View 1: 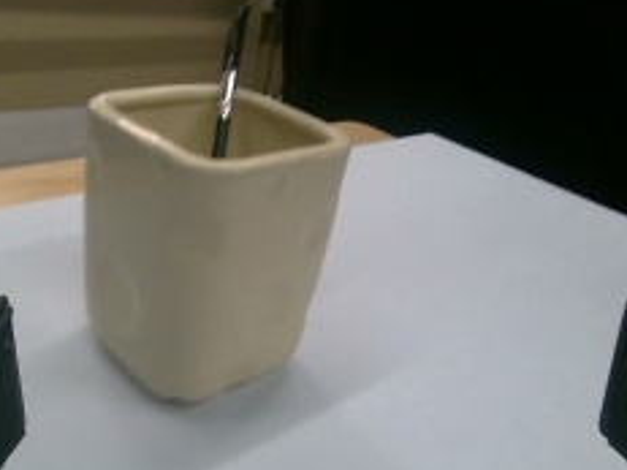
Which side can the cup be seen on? left
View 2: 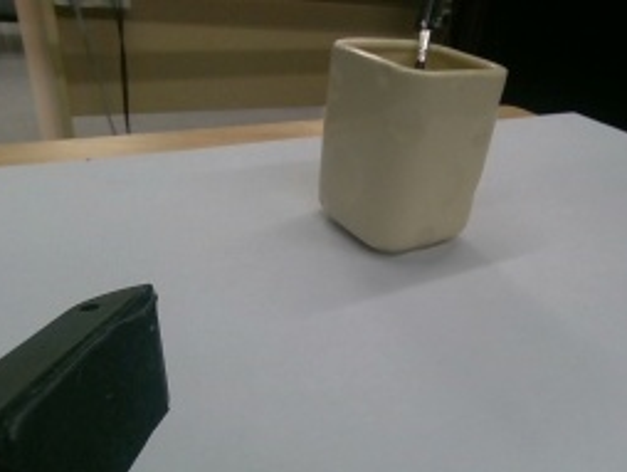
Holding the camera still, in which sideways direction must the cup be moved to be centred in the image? left
